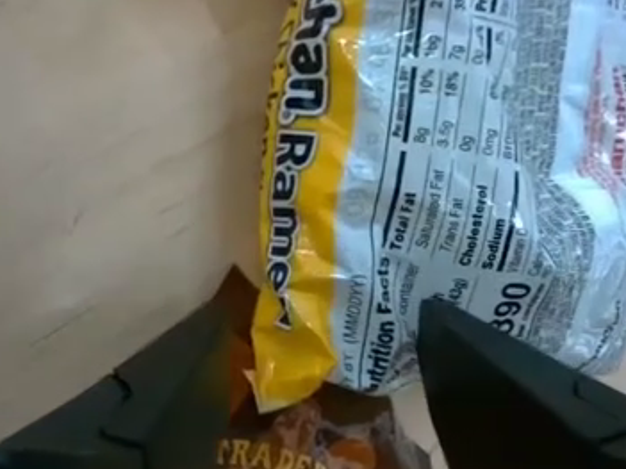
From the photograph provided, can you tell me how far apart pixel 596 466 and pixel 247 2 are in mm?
107

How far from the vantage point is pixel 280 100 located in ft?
0.361

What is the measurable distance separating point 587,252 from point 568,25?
0.156ft

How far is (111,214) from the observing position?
0.106m

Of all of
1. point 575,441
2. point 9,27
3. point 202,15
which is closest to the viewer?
point 575,441

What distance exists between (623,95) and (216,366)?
0.108m

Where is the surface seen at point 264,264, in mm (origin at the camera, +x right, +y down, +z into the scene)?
(-9, 6, 110)

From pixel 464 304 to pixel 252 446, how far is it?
0.050 metres

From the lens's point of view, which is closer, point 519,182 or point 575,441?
point 575,441

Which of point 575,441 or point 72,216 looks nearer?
point 575,441

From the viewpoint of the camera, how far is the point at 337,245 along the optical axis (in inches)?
4.01

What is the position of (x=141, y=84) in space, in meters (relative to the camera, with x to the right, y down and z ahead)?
(-0.033, -0.029, 0.110)

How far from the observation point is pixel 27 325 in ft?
0.319

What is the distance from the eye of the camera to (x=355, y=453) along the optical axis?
0.130m

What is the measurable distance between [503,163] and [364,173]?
2.7 centimetres

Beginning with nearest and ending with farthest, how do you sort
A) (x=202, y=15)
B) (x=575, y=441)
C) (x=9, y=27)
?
(x=575, y=441), (x=9, y=27), (x=202, y=15)

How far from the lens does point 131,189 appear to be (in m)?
0.109

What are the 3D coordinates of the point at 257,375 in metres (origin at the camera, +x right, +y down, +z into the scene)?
(-0.010, 0.026, 0.107)

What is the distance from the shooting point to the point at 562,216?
0.114 meters

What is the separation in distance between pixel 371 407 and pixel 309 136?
6.6 centimetres

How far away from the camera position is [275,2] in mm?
128

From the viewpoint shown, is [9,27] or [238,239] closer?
[9,27]

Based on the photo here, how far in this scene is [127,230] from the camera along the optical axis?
0.354 ft
